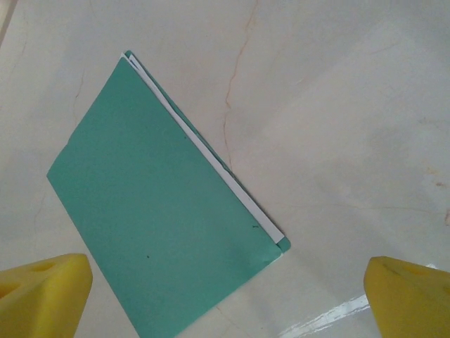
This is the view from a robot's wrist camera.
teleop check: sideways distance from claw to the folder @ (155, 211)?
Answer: My estimate is 8.9 centimeters to the left.
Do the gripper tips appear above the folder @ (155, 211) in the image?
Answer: No.
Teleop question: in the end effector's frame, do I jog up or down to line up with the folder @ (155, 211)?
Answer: The gripper should go down.
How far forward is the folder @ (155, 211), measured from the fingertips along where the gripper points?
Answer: 21.4 centimeters in the pointing direction.
